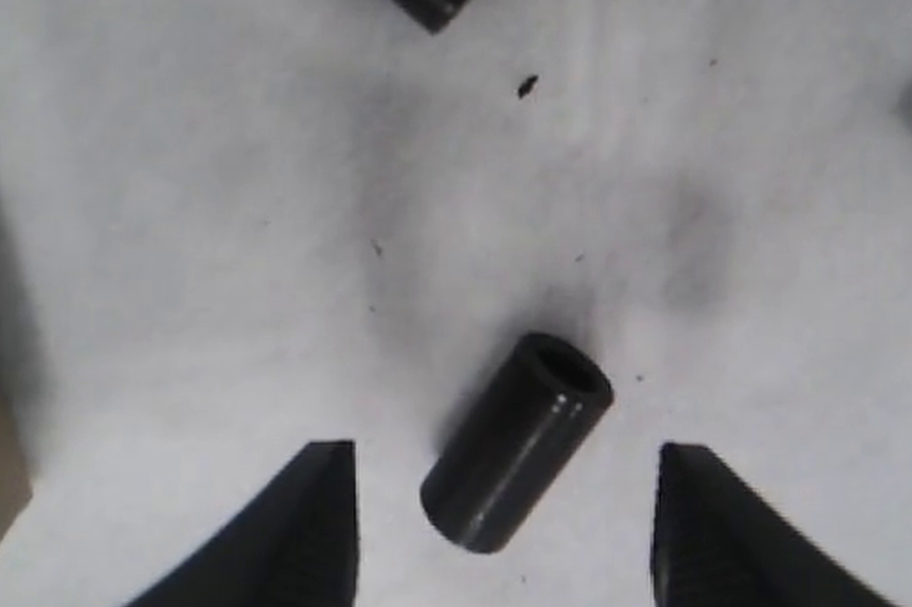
1. The black sleeve at [517, 441] — how wide is it in reality (centimeters)?
Roughly 1.8cm.
2. What is the longest dimension of the black sleeve at [517, 441] (centimeters)?
Probably 3.8cm.
